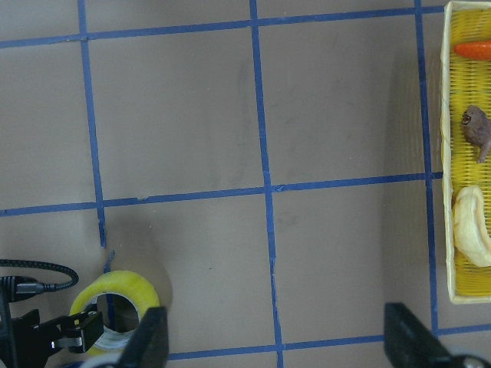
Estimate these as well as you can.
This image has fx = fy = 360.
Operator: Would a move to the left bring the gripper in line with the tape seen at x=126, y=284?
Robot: Yep
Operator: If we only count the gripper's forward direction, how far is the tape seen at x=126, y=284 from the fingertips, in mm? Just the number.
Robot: 308
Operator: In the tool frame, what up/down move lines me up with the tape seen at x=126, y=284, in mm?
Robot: down by 109
